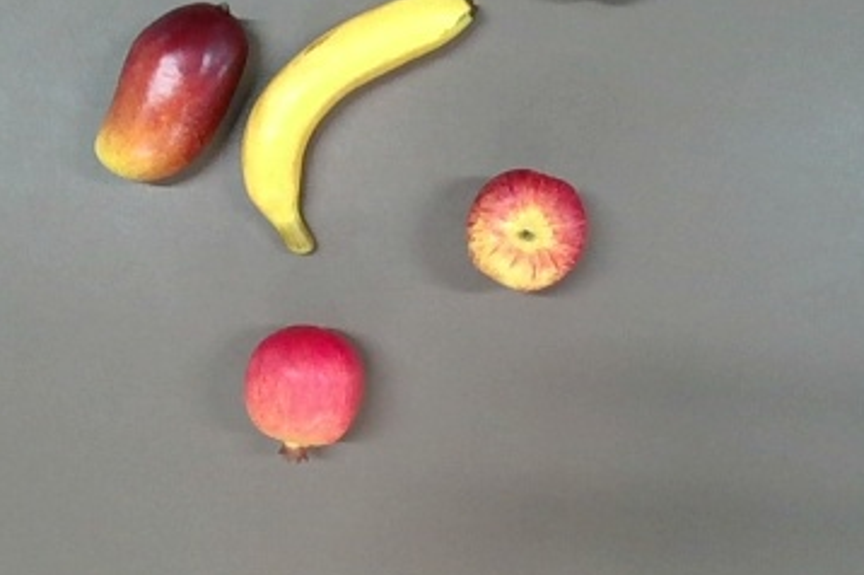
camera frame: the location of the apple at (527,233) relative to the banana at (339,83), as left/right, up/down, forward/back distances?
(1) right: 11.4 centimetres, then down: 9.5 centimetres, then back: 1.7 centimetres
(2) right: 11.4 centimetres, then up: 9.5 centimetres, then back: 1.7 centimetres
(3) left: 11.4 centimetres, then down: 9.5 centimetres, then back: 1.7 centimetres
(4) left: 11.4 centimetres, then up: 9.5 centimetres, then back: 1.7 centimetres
1

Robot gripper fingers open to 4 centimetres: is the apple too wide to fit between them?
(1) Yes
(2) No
1

